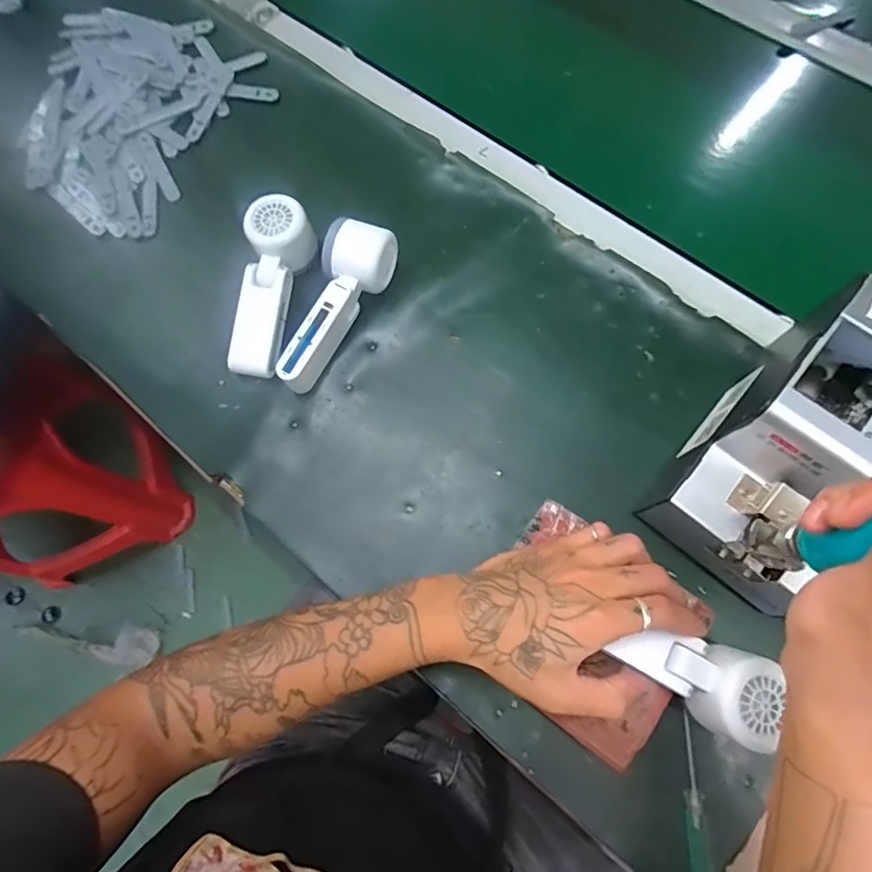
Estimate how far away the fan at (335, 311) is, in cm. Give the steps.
Edge pixels: (367, 222), (301, 394)
True size ≈ 16.3 cm
Apparent size = √((367 - 301)² + (394 - 222)²) = 184 px
Focal length ≈ 520 px
Distance from the camera = focal length × true size / apparent size = 520 × 16.3 / 184 = 46.1 cm
